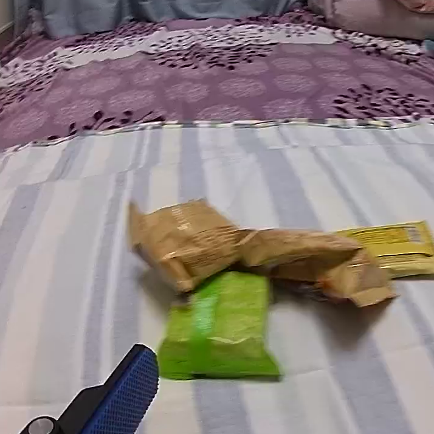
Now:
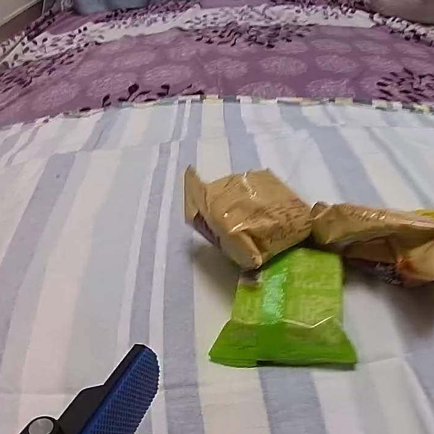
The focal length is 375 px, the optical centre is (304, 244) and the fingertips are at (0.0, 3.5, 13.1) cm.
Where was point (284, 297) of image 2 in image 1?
[213, 316]
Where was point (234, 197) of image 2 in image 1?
[166, 228]
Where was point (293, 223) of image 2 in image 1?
[221, 249]
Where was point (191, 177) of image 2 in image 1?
[132, 209]
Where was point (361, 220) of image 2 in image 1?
[282, 245]
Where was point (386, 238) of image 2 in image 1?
[306, 260]
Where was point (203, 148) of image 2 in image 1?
[156, 176]
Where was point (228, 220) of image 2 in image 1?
[161, 249]
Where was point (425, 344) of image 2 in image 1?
[350, 358]
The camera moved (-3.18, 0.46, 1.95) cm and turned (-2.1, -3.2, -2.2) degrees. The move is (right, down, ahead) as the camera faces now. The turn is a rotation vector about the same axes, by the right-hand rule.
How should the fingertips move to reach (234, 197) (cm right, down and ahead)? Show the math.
Match in image 1: (166, 228)
Lens distortion: too large to triangulate
Depth ≈ 19.8 cm
Right of the camera = (x − centre x) × depth / focal length = (234 − 304) × 19.8 / 375 = -3.7 cm
Down from the camera = (y − centre y) × depth / focal length = (197 − 244) × 19.8 / 375 = -2.5 cm
Offset = (right, down, depth) − fingertips = (-3.7, -2.5, 19.8) − (0.0, 3.5, 13.1) = (-3.7, -6.0, 6.7) cm
Between the fingers? no
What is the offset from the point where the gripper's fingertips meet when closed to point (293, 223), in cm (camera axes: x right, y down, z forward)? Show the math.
Match in image 1: (221, 249)
Lens distortion: small
With the camera's turn undone = (221, 249) rotated by (2.1, 3.2, 2.2) degrees = (243, 233)
Disparity in x = 243 − 293 = -50 px
Pixels from centre = 243 − 304 = -61 px
Depth = (focal length × move right − pixels from centre × move ahead) / disparity = (375 × (-3.18) − (-61) × 1.95) / (-50) = (-1192.5 − (-118.95)) / (-50) = -1073.55 / (-50) = 21.5 cm
Right of the camera = (x − centre x) × depth / focal length = (293 − 304) × 21.5 / 375 = -0.6 cm
Down from the camera = (y − centre y) × depth / focal length = (223 − 244) × 21.5 / 375 = -1.2 cm
Offset = (right, down, depth) − fingertips = (-0.6, -1.2, 21.5) − (0.0, 3.5, 13.1) = (-0.6, -4.7, 8.4) cm
Between the fingers? no
